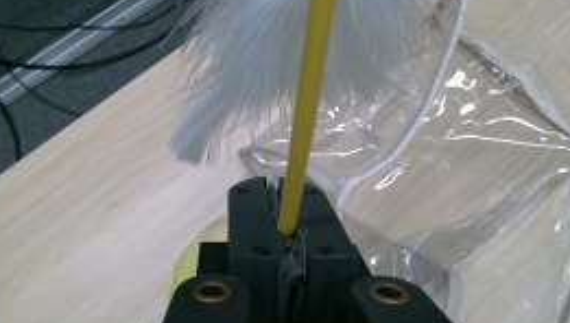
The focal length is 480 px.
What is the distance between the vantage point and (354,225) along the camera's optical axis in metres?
0.43

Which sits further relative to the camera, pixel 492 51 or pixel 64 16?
pixel 64 16

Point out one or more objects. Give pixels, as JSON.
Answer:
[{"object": "white feather tuft", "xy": [282, 36]}]

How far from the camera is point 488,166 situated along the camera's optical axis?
1.482 feet

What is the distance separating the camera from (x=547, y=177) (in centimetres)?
45.0

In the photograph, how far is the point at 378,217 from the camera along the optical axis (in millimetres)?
433

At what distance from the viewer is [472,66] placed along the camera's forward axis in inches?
19.09

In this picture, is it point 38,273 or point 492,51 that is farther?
point 492,51

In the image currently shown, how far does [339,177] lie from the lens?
0.45 metres

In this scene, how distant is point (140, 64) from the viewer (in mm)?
1210

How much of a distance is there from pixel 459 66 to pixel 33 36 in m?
1.16

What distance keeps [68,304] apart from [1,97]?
0.99 metres

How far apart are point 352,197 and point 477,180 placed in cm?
11.2

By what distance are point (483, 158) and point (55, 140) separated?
413mm

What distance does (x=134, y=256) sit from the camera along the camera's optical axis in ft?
1.38

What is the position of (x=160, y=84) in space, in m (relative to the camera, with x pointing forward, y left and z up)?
(0.484, 0.129, 0.080)

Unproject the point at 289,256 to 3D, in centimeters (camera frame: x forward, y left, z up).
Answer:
(9.1, -0.1, -1.8)

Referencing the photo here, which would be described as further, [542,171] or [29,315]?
[542,171]
